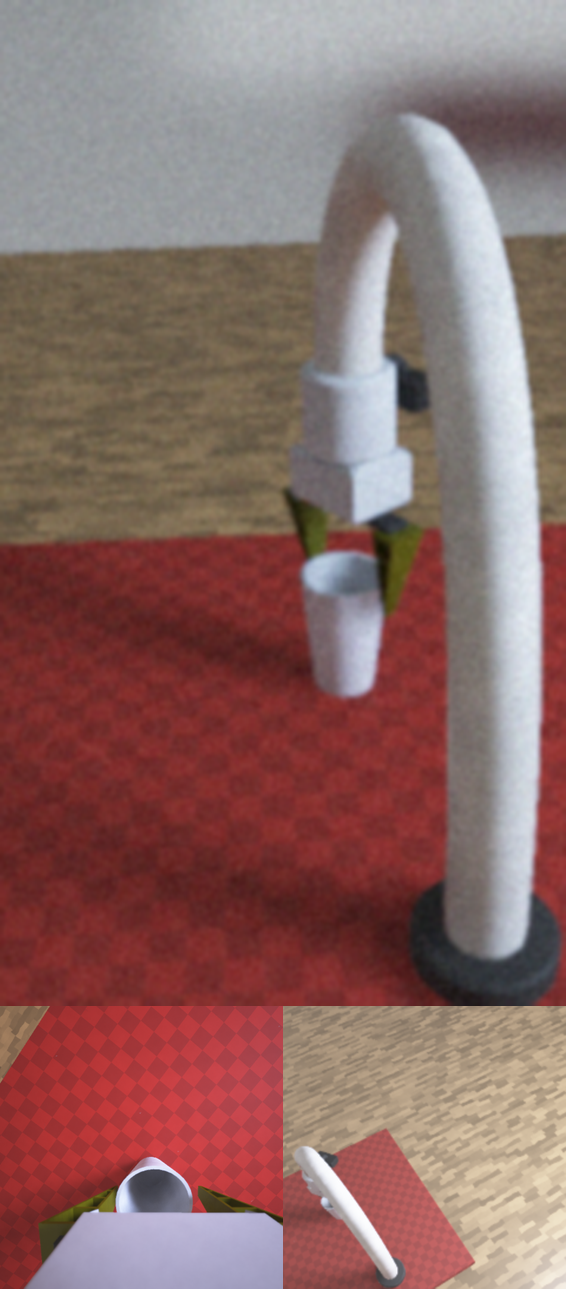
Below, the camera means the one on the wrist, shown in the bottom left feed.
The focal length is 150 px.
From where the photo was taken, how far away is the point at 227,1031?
0.207 m

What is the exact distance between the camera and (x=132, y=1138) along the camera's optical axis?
8.99 inches

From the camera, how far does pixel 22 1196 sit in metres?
0.244

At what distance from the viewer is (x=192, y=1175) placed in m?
0.232

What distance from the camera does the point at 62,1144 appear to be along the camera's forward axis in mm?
233

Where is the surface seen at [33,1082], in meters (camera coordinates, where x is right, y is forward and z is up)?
(-0.158, 0.224, 0.095)

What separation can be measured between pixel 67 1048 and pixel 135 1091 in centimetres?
11.4

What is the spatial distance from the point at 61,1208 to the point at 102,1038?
0.267m

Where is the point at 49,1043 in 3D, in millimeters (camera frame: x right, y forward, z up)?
(-131, 217, 149)

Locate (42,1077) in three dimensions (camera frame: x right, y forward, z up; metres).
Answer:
(-0.145, 0.223, 0.102)

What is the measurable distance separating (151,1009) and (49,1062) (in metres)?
0.164

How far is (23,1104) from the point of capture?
228 mm

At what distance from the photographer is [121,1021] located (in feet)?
0.692

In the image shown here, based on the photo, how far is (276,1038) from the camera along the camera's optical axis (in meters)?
0.206

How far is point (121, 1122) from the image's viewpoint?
22.6 centimetres

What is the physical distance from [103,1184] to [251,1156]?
237 mm
